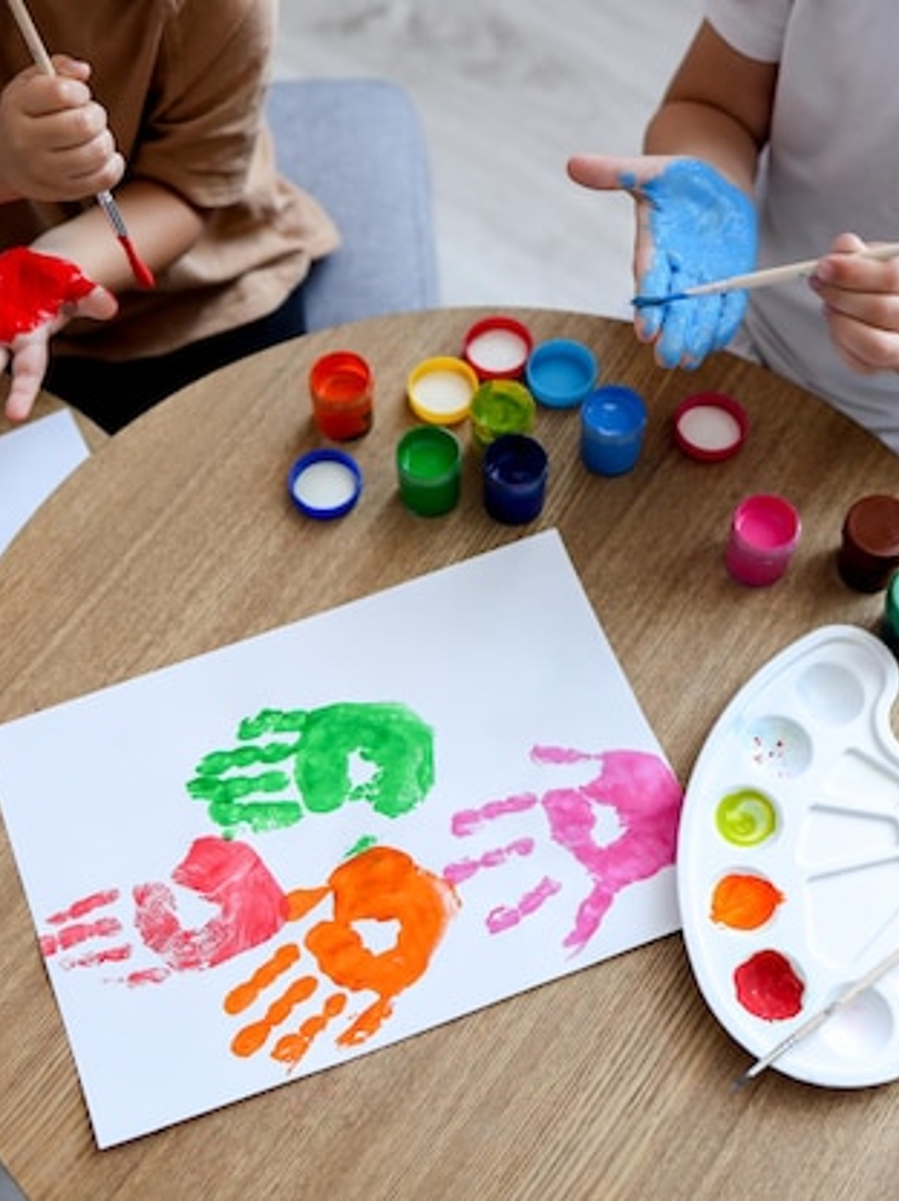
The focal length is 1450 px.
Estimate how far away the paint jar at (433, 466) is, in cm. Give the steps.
Edge pixels: (429, 425), (429, 518)
Actual span: about 6.3 cm
Span in the image = 518 - 425 = 93 px
Distance from the camera = focal length * actual span / span in the image = 1450 * 6.3 / 93 = 98.2 cm
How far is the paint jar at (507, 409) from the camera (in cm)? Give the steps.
Edge pixels: (469, 413), (537, 413)
Actual span: about 4.7 cm
Span in the image = 537 - 469 = 68 px
Distance from the camera = focal length * actual span / span in the image = 1450 * 4.7 / 68 = 100.2 cm
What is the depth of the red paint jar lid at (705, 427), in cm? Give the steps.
Edge pixels: (672, 428), (748, 428)
Actual span: about 5.3 cm
Span in the image = 748 - 672 = 76 px
Distance from the camera = focal length * actual span / span in the image = 1450 * 5.3 / 76 = 101.1 cm
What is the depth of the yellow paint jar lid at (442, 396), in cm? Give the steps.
Edge pixels: (405, 387), (478, 387)
Actual span: about 5.2 cm
Span in the image = 478 - 405 = 73 px
Distance from the camera = focal length * actual span / span in the image = 1450 * 5.2 / 73 = 103.3 cm
